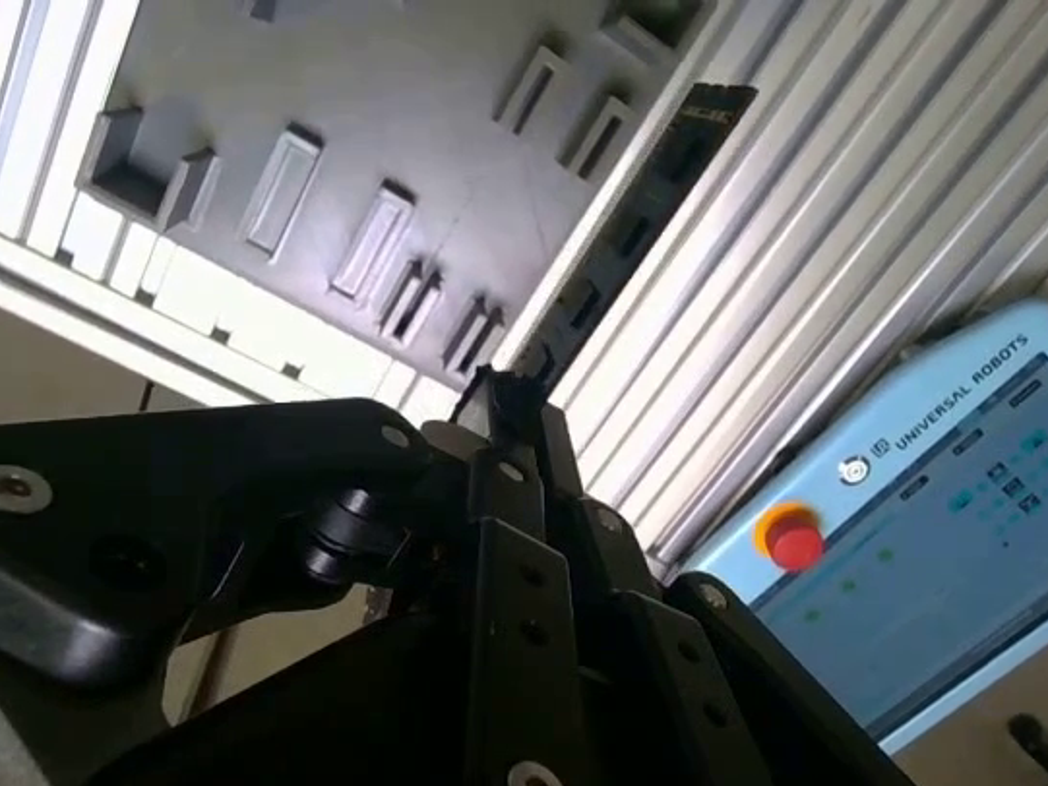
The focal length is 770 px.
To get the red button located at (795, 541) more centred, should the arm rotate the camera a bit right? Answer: Yes.
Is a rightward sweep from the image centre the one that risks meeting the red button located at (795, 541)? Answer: Yes.
